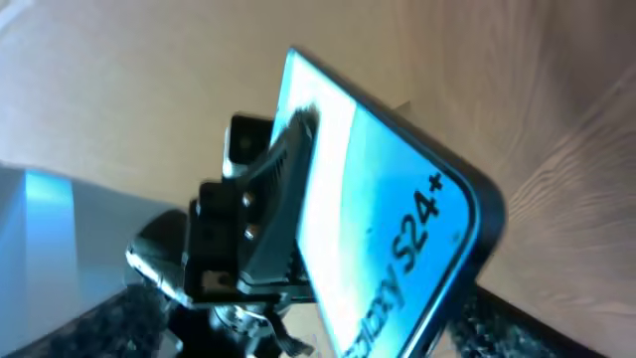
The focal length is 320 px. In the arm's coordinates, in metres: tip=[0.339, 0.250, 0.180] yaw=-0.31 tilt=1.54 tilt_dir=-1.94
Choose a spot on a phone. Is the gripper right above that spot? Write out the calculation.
Phone: at (400, 225)
Spot straight below the gripper: (356, 276)
Error right in the picture: about -0.015 m (measured in the arm's xy plane; from this camera angle, the point appears right of the landing spot)
Error up in the picture: about 0.010 m
Picture right, in the arm's axes = (cos(yaw), sin(yaw)) = (cos(-0.31), sin(-0.31)) = (0.952, -0.305)
Picture up, in the arm's axes = (-sin(yaw), cos(yaw)) = (0.305, 0.952)
Move = error right * picture right + error up * picture up = -0.015 * (0.952, -0.305) + 0.010 * (0.305, 0.952) = (-0.011, 0.014) m
New position = tip + move = (0.339, 0.250) + (-0.011, 0.014) = (0.328, 0.264) m
Length of the move = sqrt((-0.011)^2 + 0.014^2) = 0.018 m
Lined up (within 0.02 m)? 0.018 < 0.02, so yes
